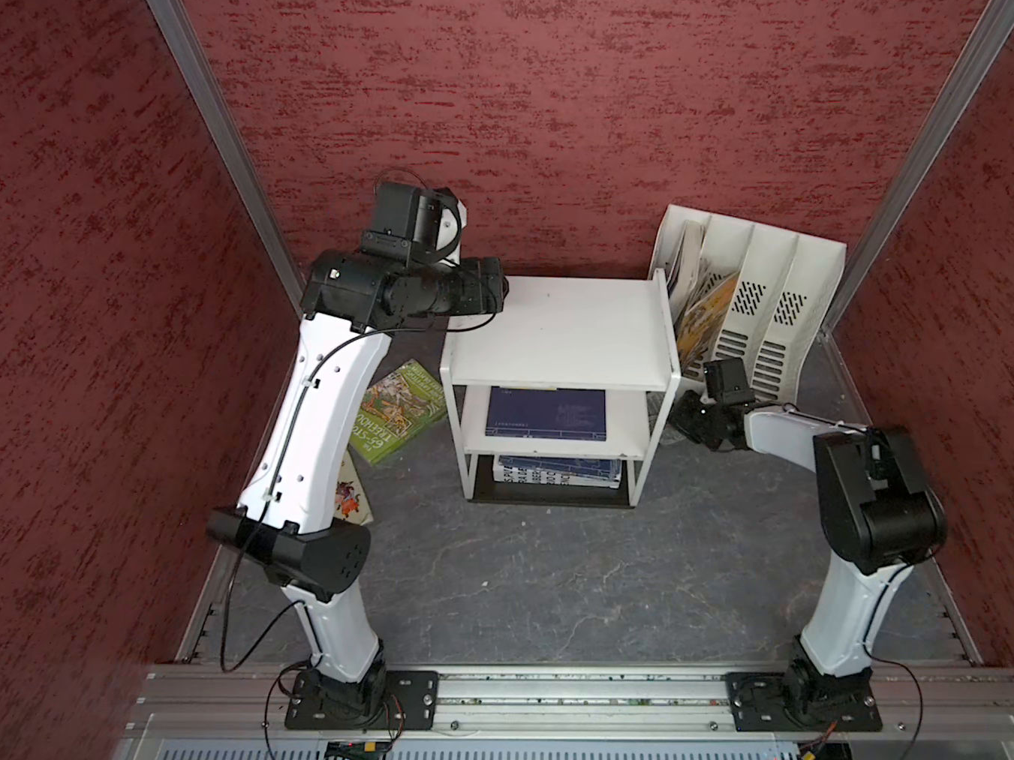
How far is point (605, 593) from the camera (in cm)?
85.3
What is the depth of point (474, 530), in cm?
91.5
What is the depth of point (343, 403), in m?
0.461
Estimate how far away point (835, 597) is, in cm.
60.0
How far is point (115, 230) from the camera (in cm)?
70.9
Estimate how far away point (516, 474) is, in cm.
93.3
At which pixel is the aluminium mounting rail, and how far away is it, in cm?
(470, 701), 76.7 cm
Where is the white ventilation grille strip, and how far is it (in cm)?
(305, 759), 71.5 cm
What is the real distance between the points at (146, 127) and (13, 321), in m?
0.347
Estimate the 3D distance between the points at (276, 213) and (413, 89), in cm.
38.8
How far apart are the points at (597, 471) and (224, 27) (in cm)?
89.5
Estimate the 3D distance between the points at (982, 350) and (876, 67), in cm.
47.4
